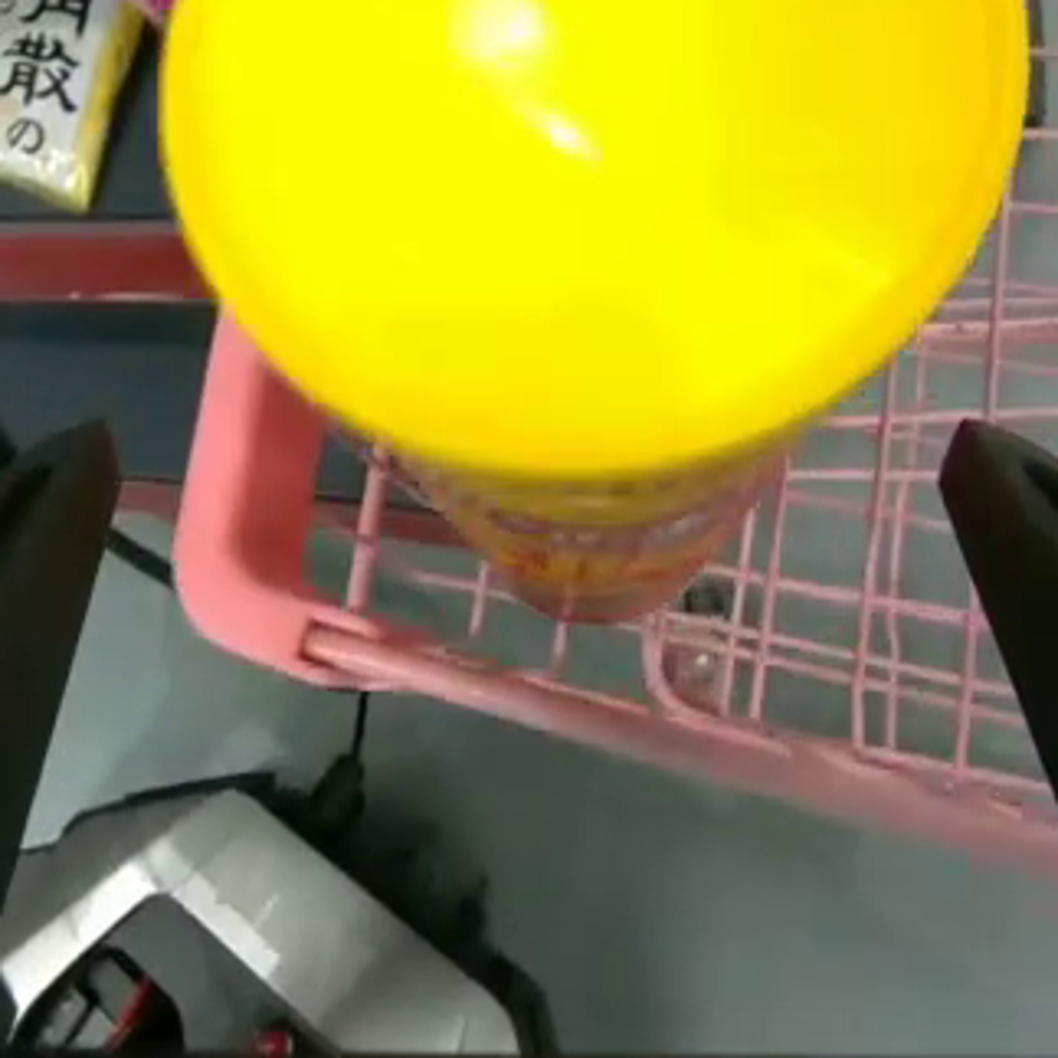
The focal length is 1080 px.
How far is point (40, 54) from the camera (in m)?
0.504
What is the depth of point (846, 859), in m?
0.809
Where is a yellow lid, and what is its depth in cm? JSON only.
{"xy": [597, 132], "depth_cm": 8.0}
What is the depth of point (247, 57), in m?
0.089
